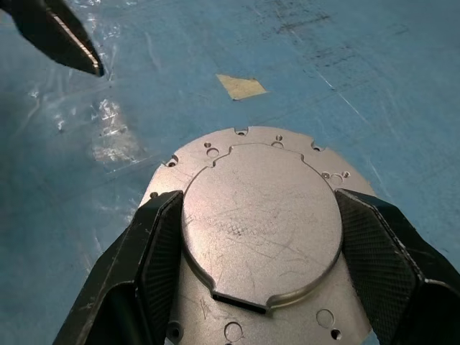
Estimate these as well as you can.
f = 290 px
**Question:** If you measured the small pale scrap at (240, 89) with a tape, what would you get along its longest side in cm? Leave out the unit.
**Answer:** 3.0

